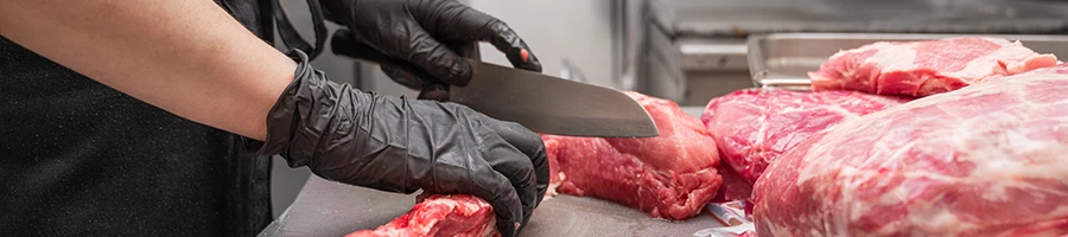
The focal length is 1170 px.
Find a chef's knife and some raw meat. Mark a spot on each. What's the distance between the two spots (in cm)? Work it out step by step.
Chef's knife: at (534, 97), depth ≈ 114.7 cm
Raw meat: at (925, 65), depth ≈ 109.0 cm
Gap in the image plane ≈ 36.6 cm
Depth gap = 114.7 − 109.0 = 5.7 cm
Straight-line distance = √(gap in the image plane² + depth gap²) = √(36.6² + 5.7²) = 37.0 cm
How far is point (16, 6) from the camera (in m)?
0.830
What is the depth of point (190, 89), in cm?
90.3
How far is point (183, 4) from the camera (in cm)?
88.1
